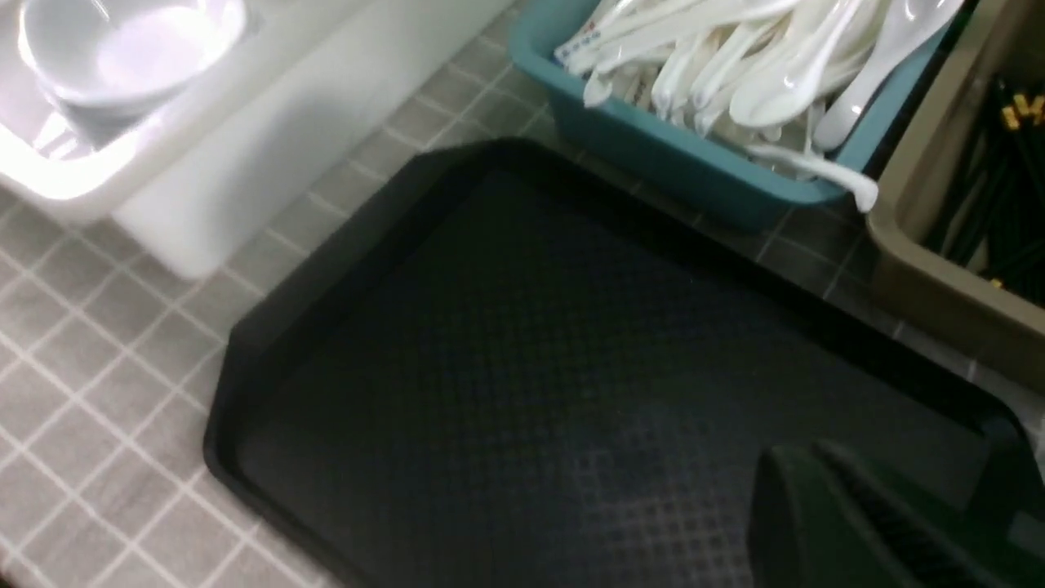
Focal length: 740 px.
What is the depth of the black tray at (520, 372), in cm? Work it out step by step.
Physical size ~ 41.9 cm
Edge pixels: (224, 364), (934, 364)
Apparent size = 934 - 224 = 710 px
Distance from the camera = focal length * physical size / apparent size = 740 * 41.9 / 710 = 43.7 cm
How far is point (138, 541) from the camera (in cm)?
40.8
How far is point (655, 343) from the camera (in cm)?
46.4
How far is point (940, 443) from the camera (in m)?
0.435
